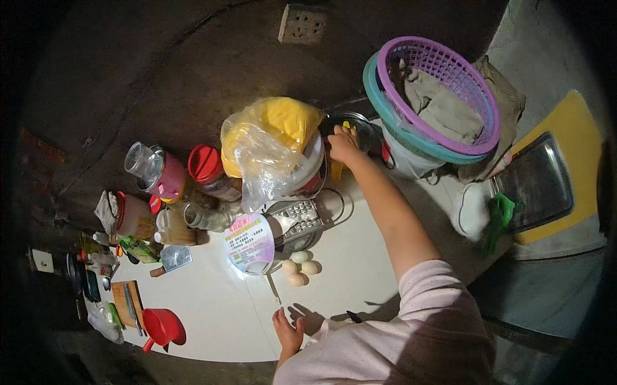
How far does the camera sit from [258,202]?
1.314ft

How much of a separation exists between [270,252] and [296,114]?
0.384 m

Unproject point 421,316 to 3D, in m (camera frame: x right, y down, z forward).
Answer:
(0.127, 0.149, 0.167)

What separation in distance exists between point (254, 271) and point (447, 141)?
618 millimetres

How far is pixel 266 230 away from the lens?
21.81 inches

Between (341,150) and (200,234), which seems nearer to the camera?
(341,150)

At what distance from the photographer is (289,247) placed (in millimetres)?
572

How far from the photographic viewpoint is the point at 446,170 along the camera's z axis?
1.977 feet

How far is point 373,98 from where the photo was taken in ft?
1.129

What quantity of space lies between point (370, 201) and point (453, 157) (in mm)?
187

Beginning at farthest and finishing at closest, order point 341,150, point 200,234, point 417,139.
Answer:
point 200,234, point 341,150, point 417,139

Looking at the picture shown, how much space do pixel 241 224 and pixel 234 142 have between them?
1.016 feet

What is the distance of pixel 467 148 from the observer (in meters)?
0.273

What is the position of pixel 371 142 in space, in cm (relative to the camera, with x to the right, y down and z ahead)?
(18.2, -13.9, 57.7)

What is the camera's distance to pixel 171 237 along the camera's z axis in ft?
1.859

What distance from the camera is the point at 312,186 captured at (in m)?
0.614

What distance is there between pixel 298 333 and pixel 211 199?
0.513 m

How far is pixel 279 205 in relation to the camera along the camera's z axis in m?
0.601

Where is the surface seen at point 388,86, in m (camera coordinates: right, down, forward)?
(0.140, -0.187, 0.306)

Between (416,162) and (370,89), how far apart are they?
231mm

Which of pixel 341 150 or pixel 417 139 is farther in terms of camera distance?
pixel 341 150

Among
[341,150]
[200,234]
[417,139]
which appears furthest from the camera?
[200,234]
